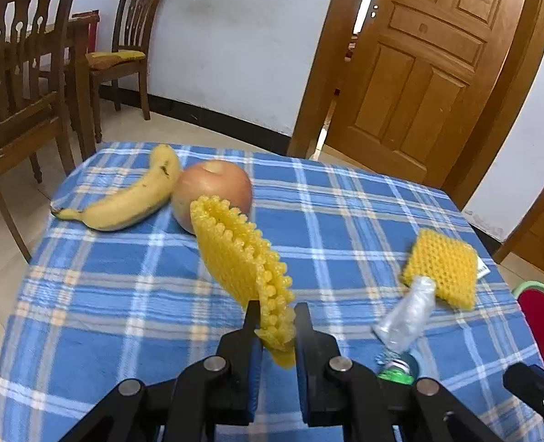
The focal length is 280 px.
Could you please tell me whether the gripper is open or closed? Mostly closed, on an object
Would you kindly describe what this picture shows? A black gripper holds a yellow, rough-textured piece over a table with a blue and white checked cloth, where a banana, a round reddish fruit and a few other items lie, with wooden chairs and a wooden door behind.
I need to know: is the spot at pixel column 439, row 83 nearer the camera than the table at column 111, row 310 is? Nope.
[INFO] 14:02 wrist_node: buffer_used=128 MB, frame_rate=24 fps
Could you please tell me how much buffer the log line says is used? 128 MB
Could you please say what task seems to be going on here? The gripper seems to be picking up or moving a yellow, spongy-looking piece at the table.
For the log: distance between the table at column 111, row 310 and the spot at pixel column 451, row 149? 161.9 centimeters.
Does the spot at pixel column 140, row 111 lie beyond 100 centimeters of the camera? Yep.
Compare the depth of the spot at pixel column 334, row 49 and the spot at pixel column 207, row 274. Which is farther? The spot at pixel column 334, row 49.
